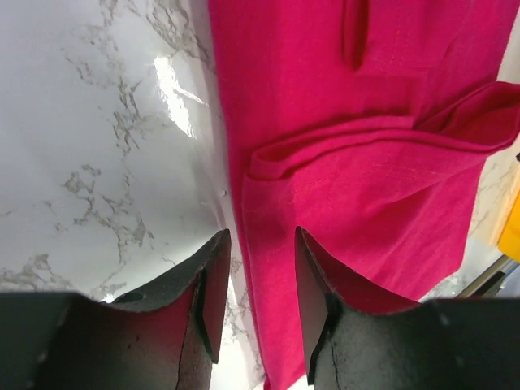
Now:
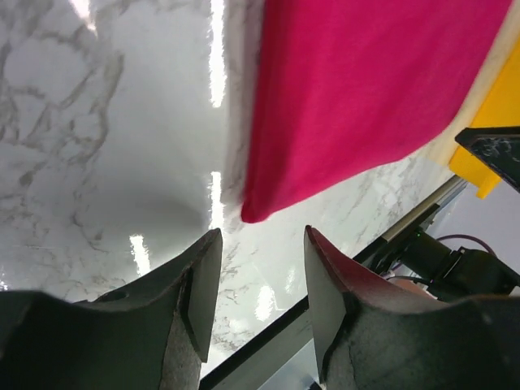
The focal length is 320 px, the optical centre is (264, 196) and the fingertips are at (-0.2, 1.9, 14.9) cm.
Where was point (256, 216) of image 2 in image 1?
[272, 389]
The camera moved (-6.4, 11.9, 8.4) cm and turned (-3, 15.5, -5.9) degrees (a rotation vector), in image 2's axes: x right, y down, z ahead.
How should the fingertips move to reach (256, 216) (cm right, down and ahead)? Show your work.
In image 1: (272, 389)
Lens distortion: small
Without the rotation = (272, 389) rotated by (3, -15.5, 5.9) degrees = (165, 369)
Disparity in y = 369 - 216 = 153 px
Pixels from centre = 369 - 196 = 173 px
Depth = (focal length * move down - pixels from centre * move ahead) / disparity = (320 * 11.9 - 173 * 8.4) / 153 = (3808 - 1453.2) / 153 = 2354.8 / 153 = 15.4 cm
Right of the camera = (x - centre x) * depth / focal length = (256 - 264) * 15.4 / 320 = -0.4 cm
Down from the camera = (y - centre y) * depth / focal length = (216 - 196) * 15.4 / 320 = 1.0 cm
From the fingertips = (right, down, depth) - fingertips = (-0.4, 1.0, 15.4) - (-0.2, 1.9, 14.9) = (-0.2, -0.9, 0.5) cm
Between the fingers? maybe
